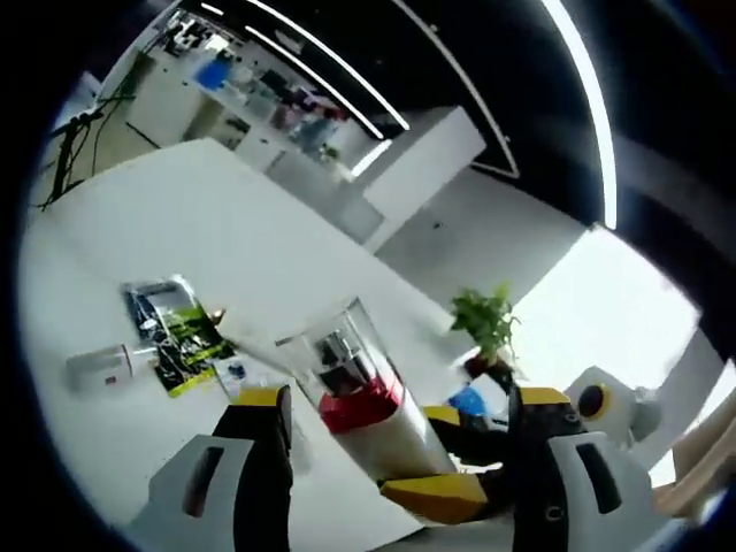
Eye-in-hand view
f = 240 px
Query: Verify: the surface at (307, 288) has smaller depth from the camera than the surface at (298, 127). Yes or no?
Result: Yes
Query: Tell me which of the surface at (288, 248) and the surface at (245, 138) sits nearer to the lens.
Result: Out of the surface at (288, 248) and the surface at (245, 138), closest to the camera is the surface at (288, 248).
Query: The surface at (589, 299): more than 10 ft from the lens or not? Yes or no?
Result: No
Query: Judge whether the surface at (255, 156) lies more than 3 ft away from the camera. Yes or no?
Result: Yes
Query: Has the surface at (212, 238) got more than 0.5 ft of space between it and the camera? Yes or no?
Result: Yes
